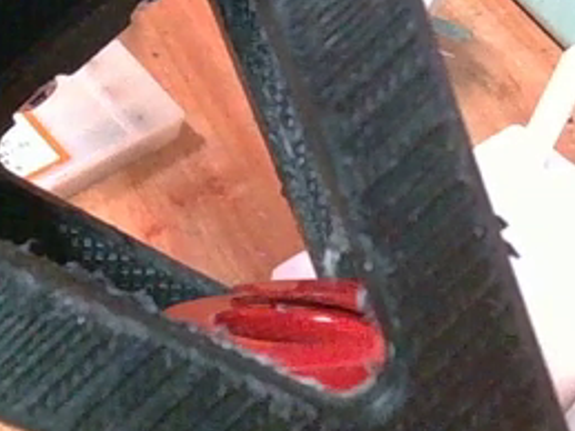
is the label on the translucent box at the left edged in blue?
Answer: No, the label's edging is orange.
Depth to the point at [445, 98], please. Give it in cm. Roughly is fine.
Answer: 6
Could you estimate how far the point at [491, 352] is from the camera? Give it in cm. Roughly is fine.
Answer: 6
Who's closer to the camera, the point at [436, 143] or the spot seen at [571, 258]?
Answer: point at [436, 143]
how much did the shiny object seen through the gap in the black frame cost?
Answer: Can't tell its cost from a photo.
I want to know how far the spot seen at [565, 96] is from the camera. Give it in cm. Roughly is fine.
Answer: 35
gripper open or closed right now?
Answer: Can't tell from this view.
